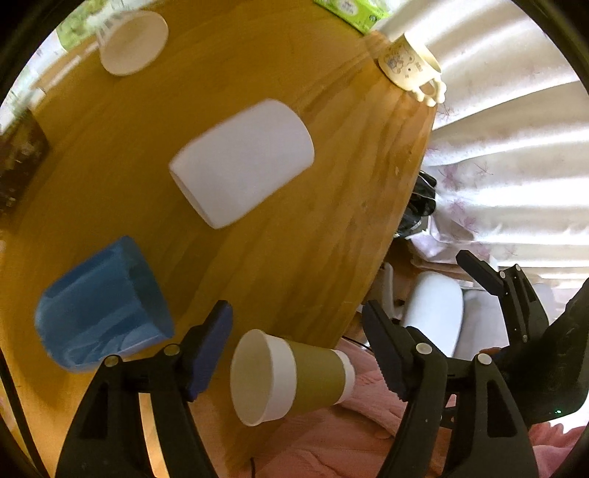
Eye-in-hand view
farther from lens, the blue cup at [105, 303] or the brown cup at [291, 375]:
The brown cup
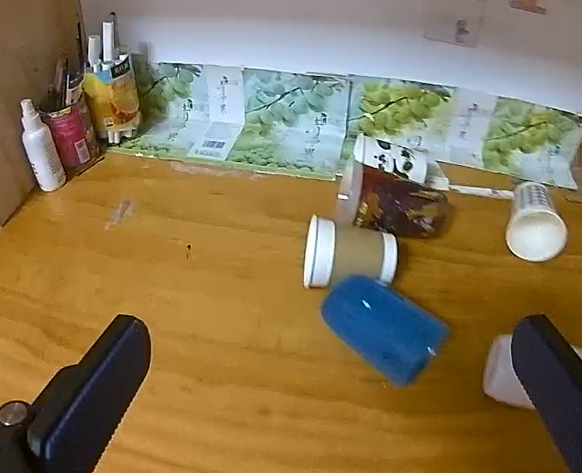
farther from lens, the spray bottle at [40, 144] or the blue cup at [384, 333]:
The spray bottle
